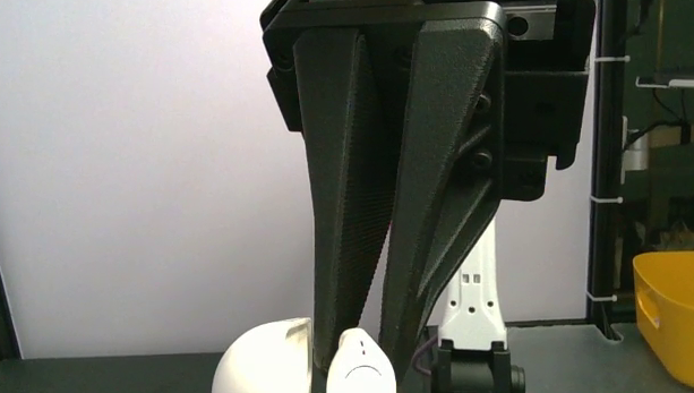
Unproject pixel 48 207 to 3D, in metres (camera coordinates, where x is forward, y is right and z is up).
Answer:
(0.832, -0.501, -0.019)

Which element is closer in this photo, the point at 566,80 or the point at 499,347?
the point at 566,80

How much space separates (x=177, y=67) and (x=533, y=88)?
720mm

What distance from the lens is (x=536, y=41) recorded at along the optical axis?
139mm

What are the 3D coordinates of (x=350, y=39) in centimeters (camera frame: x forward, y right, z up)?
(13.3, 0.1, 4.2)

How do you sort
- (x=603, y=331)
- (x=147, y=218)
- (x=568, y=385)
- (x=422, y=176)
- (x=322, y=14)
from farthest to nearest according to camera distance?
(x=147, y=218) → (x=603, y=331) → (x=568, y=385) → (x=322, y=14) → (x=422, y=176)

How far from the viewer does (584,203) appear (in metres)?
0.761

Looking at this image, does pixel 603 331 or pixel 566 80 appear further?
pixel 603 331

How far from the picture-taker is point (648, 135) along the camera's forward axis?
0.710m

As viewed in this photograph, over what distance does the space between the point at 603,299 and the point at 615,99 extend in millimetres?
309

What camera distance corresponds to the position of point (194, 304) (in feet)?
2.781

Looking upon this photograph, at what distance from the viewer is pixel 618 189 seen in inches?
28.30

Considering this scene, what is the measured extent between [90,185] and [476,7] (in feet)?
2.726

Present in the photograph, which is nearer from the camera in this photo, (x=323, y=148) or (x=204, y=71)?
(x=323, y=148)

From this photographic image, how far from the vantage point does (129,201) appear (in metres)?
0.820

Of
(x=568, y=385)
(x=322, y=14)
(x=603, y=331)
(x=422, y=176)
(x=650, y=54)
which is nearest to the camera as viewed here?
(x=422, y=176)

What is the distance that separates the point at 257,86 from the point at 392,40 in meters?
0.662

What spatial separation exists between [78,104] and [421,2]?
2.620 ft

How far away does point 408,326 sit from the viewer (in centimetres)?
12.5

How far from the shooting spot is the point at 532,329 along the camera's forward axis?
787mm

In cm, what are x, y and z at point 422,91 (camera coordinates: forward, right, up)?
(12.2, 1.9, 2.6)

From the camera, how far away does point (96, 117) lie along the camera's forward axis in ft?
2.603

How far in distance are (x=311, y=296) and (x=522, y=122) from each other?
28.03 inches
